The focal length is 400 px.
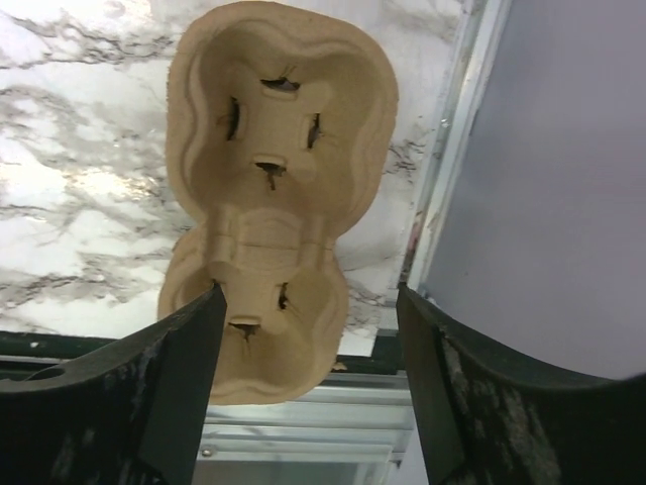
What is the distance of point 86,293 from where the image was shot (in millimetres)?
283

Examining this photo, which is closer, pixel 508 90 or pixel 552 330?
pixel 552 330

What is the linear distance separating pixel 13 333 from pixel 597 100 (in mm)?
403

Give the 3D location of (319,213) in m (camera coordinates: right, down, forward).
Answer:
(-0.003, -0.017, 0.218)

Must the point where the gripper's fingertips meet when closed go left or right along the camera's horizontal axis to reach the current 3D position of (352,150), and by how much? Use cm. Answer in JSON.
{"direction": "right", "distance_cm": 2.0}

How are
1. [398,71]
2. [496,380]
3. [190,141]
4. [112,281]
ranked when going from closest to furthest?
[496,380]
[190,141]
[398,71]
[112,281]

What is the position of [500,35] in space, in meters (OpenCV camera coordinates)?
(0.120, -0.144, 0.270)

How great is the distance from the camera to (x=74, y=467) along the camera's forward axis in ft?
0.210

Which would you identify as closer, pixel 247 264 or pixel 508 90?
pixel 247 264

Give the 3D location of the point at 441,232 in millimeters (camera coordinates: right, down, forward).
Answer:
(97, -10, 332)

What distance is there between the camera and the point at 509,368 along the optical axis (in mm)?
74

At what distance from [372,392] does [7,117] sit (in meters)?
0.336

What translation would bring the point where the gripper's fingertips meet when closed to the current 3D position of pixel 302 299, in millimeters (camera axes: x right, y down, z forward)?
(-9, 15, 100)

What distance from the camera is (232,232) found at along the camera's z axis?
0.668ft

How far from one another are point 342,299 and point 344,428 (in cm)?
19.3

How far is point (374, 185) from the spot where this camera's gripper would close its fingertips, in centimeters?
8.4

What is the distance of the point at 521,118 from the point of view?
0.254 meters

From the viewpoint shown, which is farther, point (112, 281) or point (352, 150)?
point (112, 281)

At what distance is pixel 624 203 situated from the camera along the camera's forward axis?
180mm

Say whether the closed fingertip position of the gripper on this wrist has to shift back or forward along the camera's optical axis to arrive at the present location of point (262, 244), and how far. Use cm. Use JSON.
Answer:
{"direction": "forward", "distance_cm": 5.4}

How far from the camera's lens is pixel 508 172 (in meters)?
0.266

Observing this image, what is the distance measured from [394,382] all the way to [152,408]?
1.001ft

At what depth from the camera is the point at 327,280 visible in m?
0.226

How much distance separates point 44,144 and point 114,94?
0.180ft

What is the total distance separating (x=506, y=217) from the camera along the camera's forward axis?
10.53 inches

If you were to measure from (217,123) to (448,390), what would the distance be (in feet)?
0.535

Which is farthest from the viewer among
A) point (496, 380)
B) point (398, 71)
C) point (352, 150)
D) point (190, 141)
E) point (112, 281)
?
point (112, 281)
